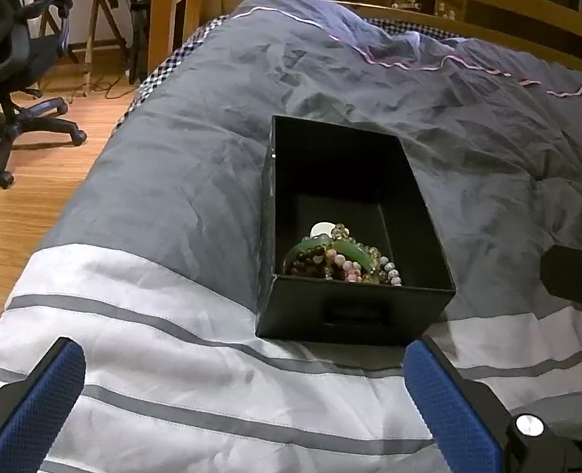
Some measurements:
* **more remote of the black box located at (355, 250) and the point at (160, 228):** The black box located at (355, 250)
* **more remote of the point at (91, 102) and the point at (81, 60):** The point at (81, 60)
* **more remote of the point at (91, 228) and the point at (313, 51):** The point at (313, 51)
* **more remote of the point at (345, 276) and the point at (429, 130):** The point at (429, 130)
